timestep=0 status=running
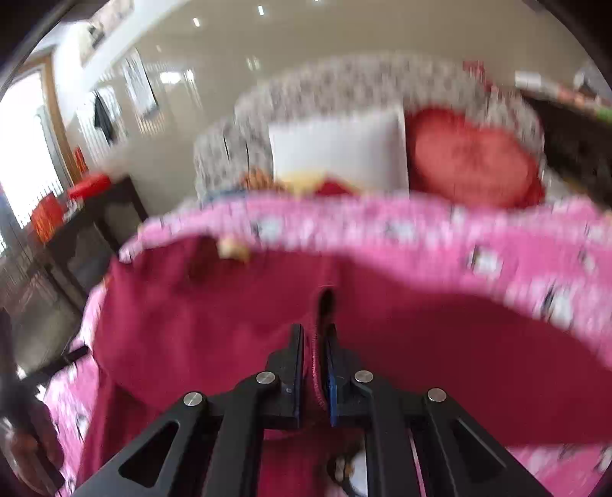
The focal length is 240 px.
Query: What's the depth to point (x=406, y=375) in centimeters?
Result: 13.4 centimetres
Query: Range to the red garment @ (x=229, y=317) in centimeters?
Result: 21.4 centimetres
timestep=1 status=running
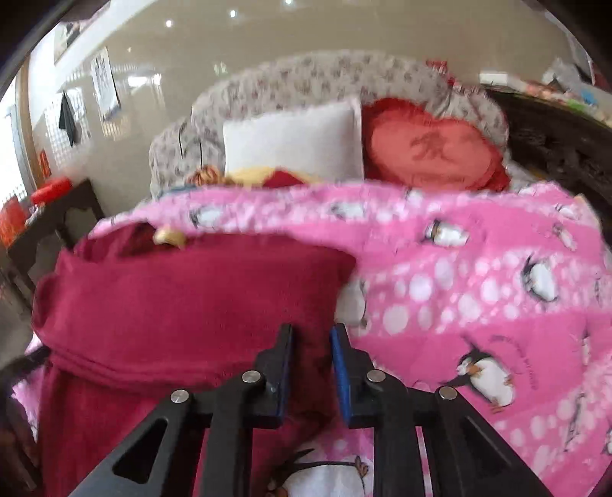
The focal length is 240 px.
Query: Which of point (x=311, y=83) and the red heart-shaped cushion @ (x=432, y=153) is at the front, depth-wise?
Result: The red heart-shaped cushion @ (x=432, y=153)
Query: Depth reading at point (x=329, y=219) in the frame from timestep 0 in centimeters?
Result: 33.6 centimetres
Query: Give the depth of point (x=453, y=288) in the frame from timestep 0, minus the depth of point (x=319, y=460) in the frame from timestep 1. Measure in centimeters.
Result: 9.7 centimetres
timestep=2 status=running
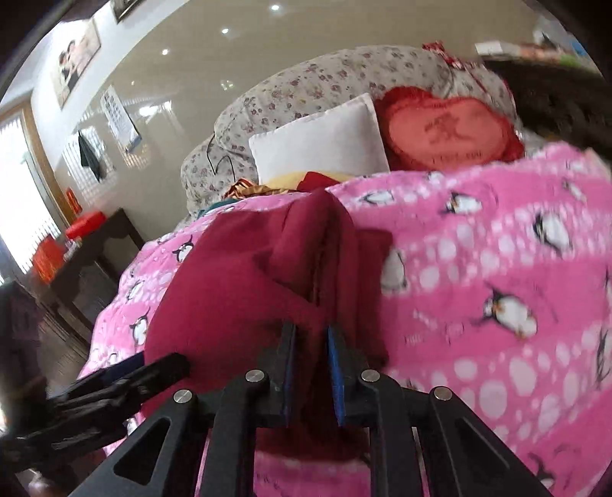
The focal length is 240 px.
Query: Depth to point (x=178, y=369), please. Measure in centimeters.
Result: 12.2 centimetres
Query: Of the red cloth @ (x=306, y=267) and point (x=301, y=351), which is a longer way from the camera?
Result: The red cloth @ (x=306, y=267)
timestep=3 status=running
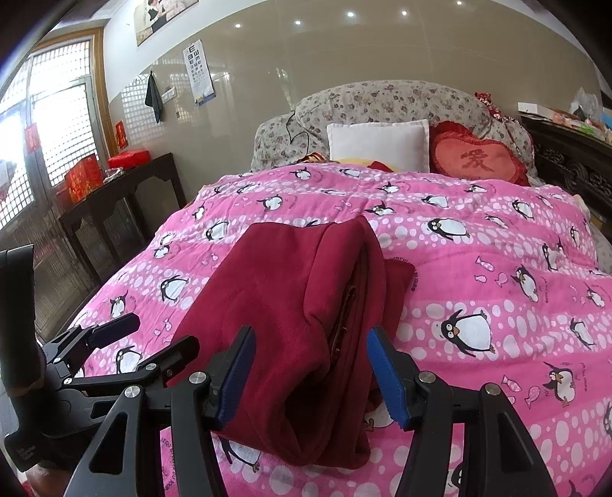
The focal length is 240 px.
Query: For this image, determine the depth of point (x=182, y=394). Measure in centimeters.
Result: 6.4 centimetres
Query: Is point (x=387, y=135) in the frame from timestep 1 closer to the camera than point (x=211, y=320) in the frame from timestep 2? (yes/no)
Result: No
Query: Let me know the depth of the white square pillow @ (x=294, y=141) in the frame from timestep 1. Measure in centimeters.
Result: 52.2 centimetres
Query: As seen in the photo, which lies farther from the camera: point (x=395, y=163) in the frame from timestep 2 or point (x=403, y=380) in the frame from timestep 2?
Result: Point (x=395, y=163) in the frame from timestep 2
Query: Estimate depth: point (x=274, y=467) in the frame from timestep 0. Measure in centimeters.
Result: 10.5 centimetres
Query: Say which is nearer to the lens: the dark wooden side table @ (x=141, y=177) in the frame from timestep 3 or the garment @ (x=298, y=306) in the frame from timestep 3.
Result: The garment
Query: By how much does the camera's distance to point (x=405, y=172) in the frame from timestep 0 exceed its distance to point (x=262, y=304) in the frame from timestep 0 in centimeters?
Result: 31.9 centimetres
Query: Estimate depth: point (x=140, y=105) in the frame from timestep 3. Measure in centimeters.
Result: 126.1 centimetres
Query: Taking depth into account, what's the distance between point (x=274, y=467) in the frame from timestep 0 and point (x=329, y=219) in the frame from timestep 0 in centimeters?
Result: 30.5 centimetres
